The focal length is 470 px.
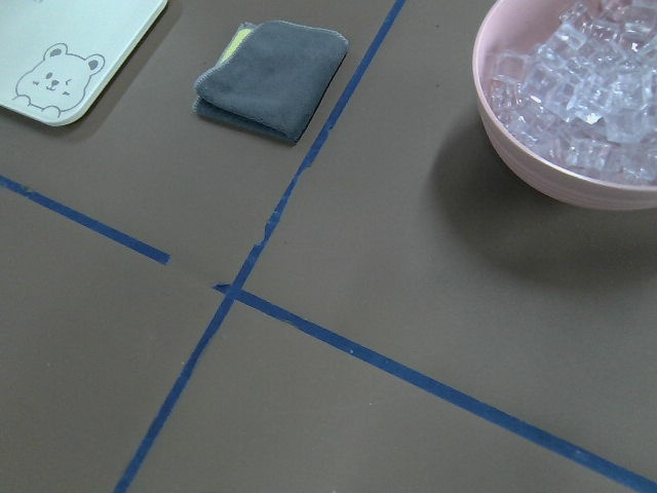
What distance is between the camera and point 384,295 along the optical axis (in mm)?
377

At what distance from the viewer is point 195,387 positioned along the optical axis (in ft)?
1.235

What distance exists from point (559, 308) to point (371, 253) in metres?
0.148

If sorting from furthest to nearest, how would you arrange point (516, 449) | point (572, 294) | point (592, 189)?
point (572, 294) > point (516, 449) > point (592, 189)

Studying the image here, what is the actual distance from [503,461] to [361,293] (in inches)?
6.05

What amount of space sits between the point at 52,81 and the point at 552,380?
58.4cm

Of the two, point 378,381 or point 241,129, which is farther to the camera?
point 241,129

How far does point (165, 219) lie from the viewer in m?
0.442

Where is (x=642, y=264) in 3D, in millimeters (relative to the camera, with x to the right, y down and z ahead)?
(231, 14, 350)

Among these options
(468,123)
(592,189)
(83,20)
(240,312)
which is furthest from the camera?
(83,20)

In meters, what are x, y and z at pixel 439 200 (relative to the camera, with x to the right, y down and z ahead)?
(0.093, -0.037, 0.399)

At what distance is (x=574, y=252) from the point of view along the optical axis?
0.363 meters

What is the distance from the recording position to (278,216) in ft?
1.384

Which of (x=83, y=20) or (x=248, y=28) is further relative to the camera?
(x=83, y=20)

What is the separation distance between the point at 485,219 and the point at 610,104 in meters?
0.118

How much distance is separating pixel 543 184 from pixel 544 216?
0.057 metres

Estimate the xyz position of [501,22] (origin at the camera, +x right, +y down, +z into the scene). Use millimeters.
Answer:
(129, -167, 356)

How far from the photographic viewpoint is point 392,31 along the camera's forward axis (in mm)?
480

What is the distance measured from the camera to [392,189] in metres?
0.412

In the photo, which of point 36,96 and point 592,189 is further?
point 36,96

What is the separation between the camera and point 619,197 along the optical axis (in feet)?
0.984

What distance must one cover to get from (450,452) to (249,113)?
335mm

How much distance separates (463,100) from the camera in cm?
43.3
